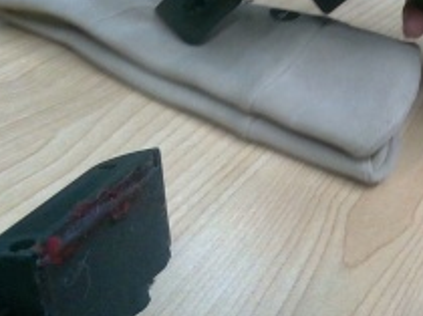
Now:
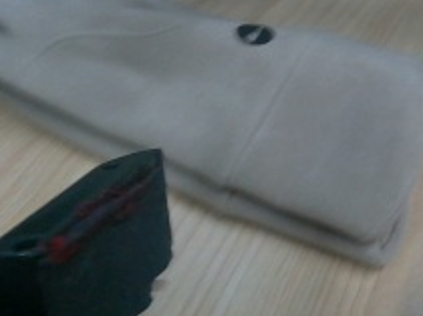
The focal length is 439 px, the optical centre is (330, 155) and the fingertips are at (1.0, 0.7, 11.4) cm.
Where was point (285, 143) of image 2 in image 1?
[301, 83]
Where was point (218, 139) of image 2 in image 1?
[247, 79]
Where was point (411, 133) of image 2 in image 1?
[404, 85]
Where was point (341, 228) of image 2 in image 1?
[341, 143]
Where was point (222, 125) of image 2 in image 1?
[252, 70]
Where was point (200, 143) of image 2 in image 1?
[233, 79]
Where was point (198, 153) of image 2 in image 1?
[230, 86]
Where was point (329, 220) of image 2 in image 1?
[332, 136]
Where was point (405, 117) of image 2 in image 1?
[399, 72]
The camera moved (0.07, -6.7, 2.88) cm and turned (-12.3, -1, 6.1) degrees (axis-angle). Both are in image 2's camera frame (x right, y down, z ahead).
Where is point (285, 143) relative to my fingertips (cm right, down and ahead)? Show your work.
Same point in image 1: (301, 83)
Lens distortion: small
Corrected for the turn = (301, 83) rotated by (12.3, 1, -6.1) degrees = (294, -15)
Shift in y = -15 - 143 = -158 px
Pixels from centre = -15 - 155 = -170 px
Depth = (focal length * move down - pixels from centre * move ahead) / shift = (439 * (-6.7) - (-170) * 2.88) / (-158) = (-2941.3 - (-489.6)) / (-158) = -2451.7 / (-158) = 15.5 cm
Right of the camera = (x - centre x) * depth / focal length = (285 - 330) * 15.5 / 439 = -1.6 cm
Down from the camera = (y - centre y) * depth / focal length = (143 - 155) * 15.5 / 439 = -0.4 cm
Offset = (right, down, depth) - fingertips = (-1.6, -0.4, 15.5) - (1.0, 0.7, 11.4) = (-2.6, -1.1, 4.1) cm
Is that point where the fingertips would close? no
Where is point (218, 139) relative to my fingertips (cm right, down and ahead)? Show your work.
Same point in image 1: (247, 79)
Lens distortion: small
Corrected for the turn = (247, 79) rotated by (12.3, 1, -6.1) degrees = (237, -13)
Shift in y = -13 - 139 = -152 px
Pixels from centre = -13 - 155 = -168 px
Depth = (focal length * move down - pixels from centre * move ahead) / shift = (439 * (-6.7) - (-168) * 2.88) / (-152) = (-2941.3 - (-483.84)) / (-152) = -2457.46 / (-152) = 16.2 cm
Right of the camera = (x - centre x) * depth / focal length = (218 - 330) * 16.2 / 439 = -4.1 cm
Down from the camera = (y - centre y) * depth / focal length = (139 - 155) * 16.2 / 439 = -0.6 cm
Offset = (right, down, depth) - fingertips = (-4.1, -0.6, 16.2) - (1.0, 0.7, 11.4) = (-5.1, -1.3, 4.8) cm
Is that point where the fingertips would close? no
